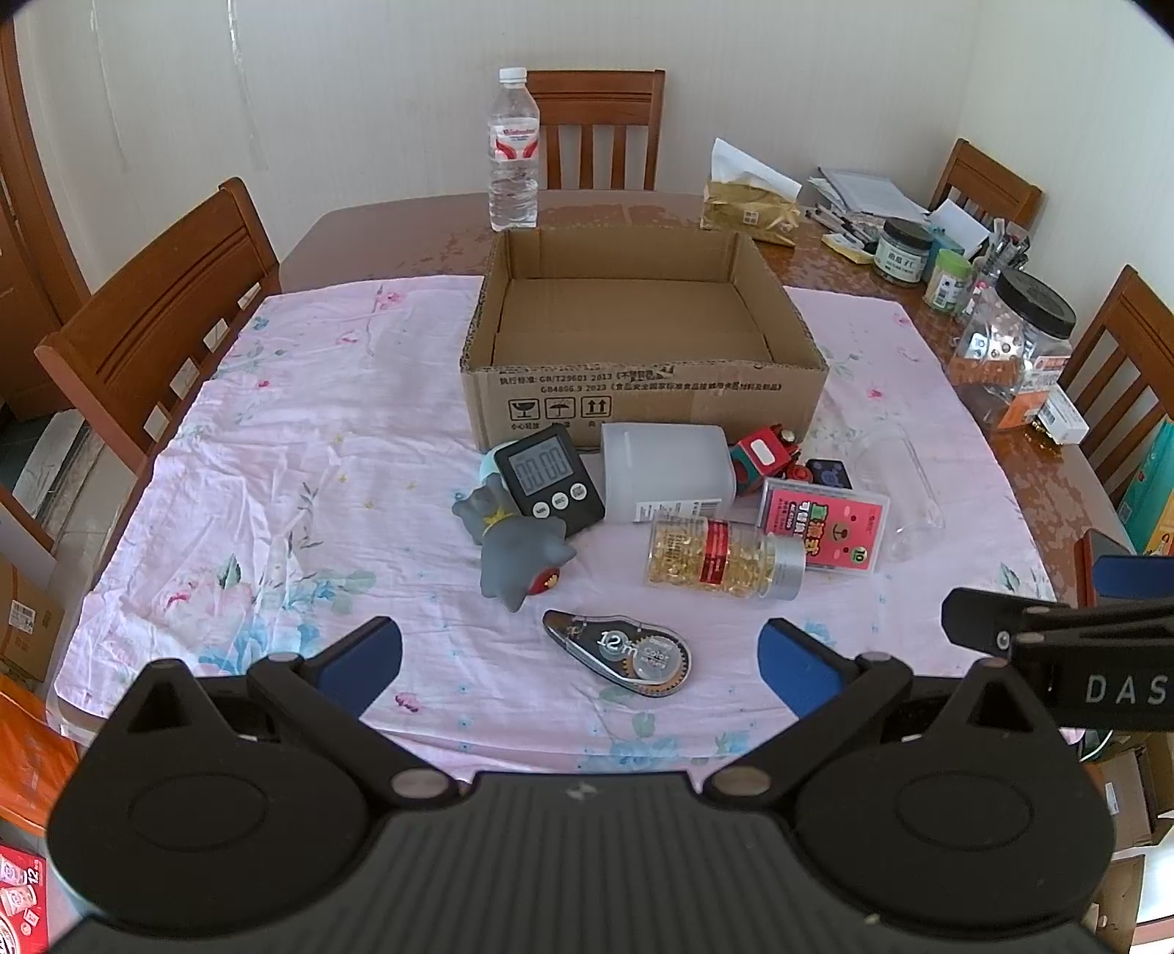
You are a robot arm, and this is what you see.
If the camera faces along -z, as in OpenGL, which would have the larger z coordinate, the tissue pack @ (749, 202) or the red toy truck @ (764, 456)?
A: the tissue pack B: the red toy truck
-> B
If you cropped rows off the bottom of the photo one at a time, which of the pill bottle @ (723, 558) or the tissue pack @ (749, 202) would disappear first?
A: the pill bottle B: the tissue pack
-> A
